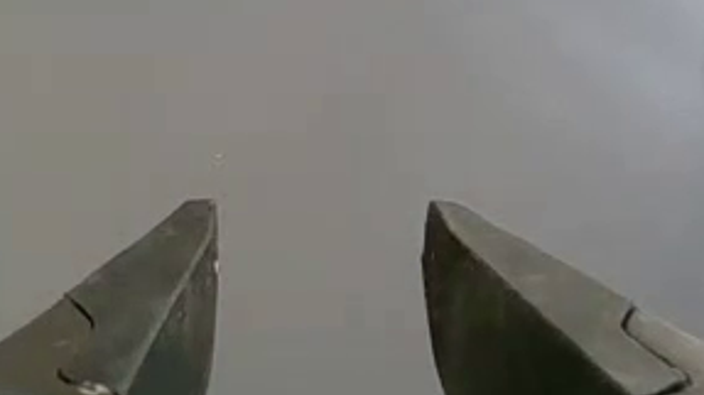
Comparing how far the spot at <521, 288> and the spot at <428, 180> are from the camera, the farther is the spot at <428, 180>.
In this photo, of the spot at <661, 339> and the spot at <310, 163>, the one closer to the camera is the spot at <661, 339>.
In terms of distance to the camera, between the spot at <280, 199> and the spot at <187, 273> the larger belongs to the spot at <280, 199>.
From where the picture was taken, the spot at <170, 185> is about 24 cm away.
The real-world distance between the spot at <521, 288> and the spot at <187, 273> is approximately 3 cm.
The distance from the spot at <428, 180> to the spot at <280, 199> is 5 cm.
The spot at <310, 163> and the spot at <170, 185> are 5 cm apart.
